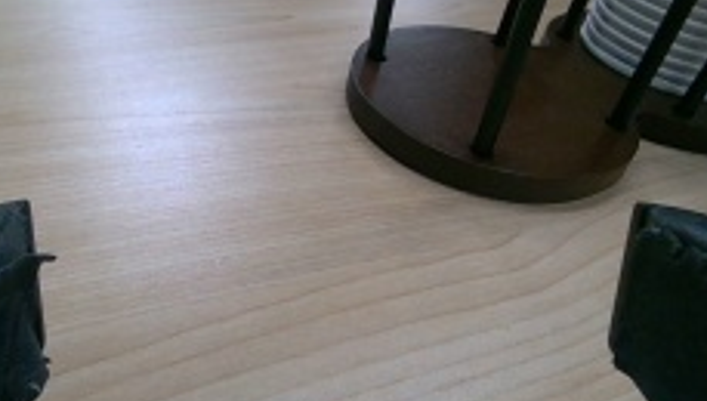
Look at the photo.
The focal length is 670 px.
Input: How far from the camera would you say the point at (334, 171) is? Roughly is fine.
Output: Roughly 22cm.
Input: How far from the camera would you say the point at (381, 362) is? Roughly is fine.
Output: Roughly 16cm.
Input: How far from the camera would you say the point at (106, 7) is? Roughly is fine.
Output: Roughly 28cm.
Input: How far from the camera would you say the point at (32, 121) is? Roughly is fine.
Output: Roughly 21cm.
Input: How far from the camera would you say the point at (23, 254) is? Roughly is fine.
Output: Roughly 8cm.
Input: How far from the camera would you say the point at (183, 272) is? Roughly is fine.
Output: Roughly 17cm.
